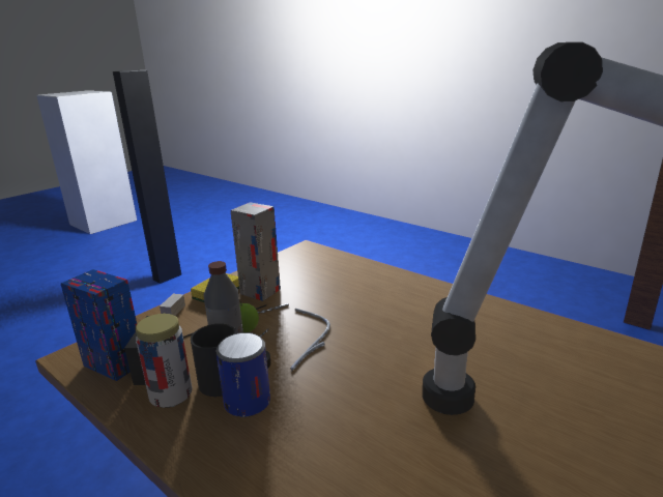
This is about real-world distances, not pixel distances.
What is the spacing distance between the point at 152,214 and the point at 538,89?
2.386m

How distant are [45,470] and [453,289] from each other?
60.46 inches

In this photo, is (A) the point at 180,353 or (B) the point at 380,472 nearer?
(B) the point at 380,472

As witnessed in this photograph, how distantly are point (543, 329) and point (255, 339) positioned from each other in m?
0.570

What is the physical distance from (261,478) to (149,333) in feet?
0.864

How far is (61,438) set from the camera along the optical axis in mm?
1665

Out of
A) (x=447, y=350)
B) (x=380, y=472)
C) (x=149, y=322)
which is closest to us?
(x=380, y=472)

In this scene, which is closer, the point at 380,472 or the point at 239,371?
the point at 380,472

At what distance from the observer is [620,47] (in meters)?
2.375

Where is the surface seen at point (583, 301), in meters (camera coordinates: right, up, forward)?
(1.275, -0.270, 2.420)

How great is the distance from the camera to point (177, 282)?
9.078 feet

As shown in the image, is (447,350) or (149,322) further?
(149,322)

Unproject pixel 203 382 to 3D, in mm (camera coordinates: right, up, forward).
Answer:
(-209, -219, 782)

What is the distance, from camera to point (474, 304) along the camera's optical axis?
0.670 m

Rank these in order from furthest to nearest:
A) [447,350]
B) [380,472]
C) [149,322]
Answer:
[149,322], [447,350], [380,472]

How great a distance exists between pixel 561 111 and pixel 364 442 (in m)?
0.507

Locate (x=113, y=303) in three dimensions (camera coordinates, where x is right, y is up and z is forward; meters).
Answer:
(-0.364, -0.093, 0.799)

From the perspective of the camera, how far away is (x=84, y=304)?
794 millimetres

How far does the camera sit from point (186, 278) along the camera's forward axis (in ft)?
9.231

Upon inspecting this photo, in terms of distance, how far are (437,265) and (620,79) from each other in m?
2.397

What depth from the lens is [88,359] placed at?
85.6 cm

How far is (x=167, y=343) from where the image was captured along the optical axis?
0.722m

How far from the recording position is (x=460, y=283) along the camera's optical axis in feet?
2.191
